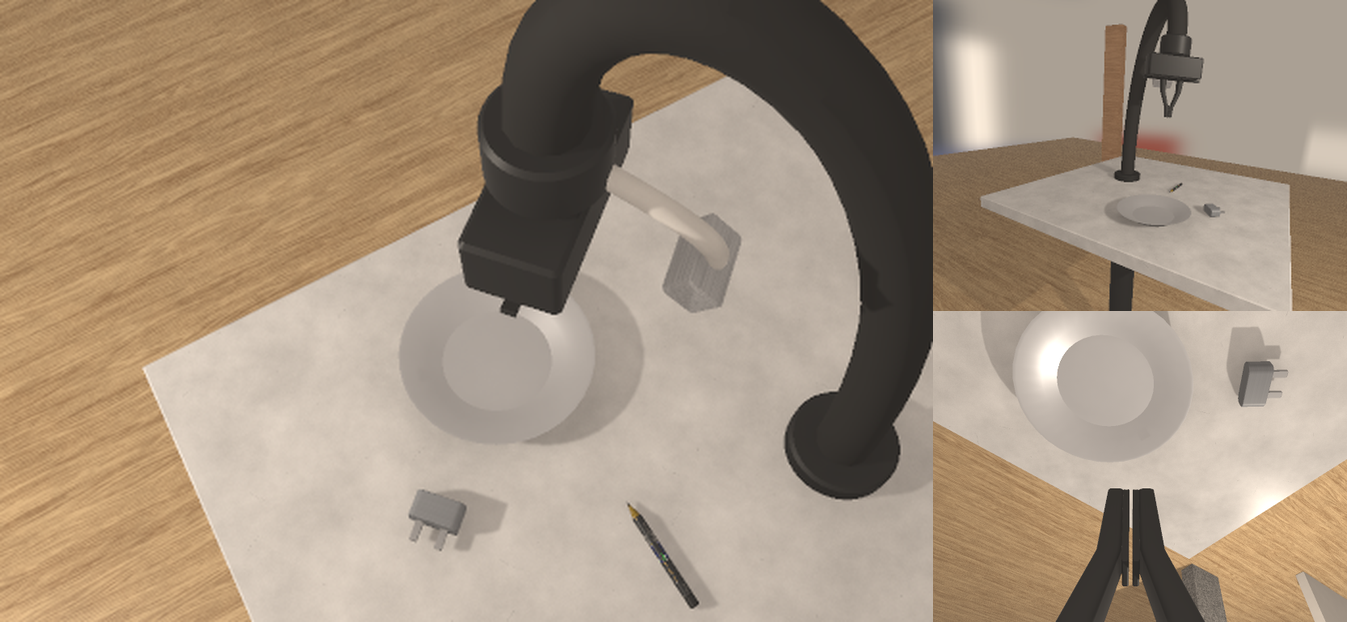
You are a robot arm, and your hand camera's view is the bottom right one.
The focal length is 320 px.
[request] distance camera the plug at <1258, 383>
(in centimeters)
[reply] 30.6 cm from the camera.
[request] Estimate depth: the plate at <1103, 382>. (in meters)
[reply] Estimated at 0.323 m.
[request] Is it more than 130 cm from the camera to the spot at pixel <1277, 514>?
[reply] Yes.
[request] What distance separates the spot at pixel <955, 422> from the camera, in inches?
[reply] Estimated at 14.1 in.
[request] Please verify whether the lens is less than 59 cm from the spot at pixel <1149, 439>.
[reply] Yes.
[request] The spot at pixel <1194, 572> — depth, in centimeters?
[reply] It's roughly 183.7 cm from the lens.
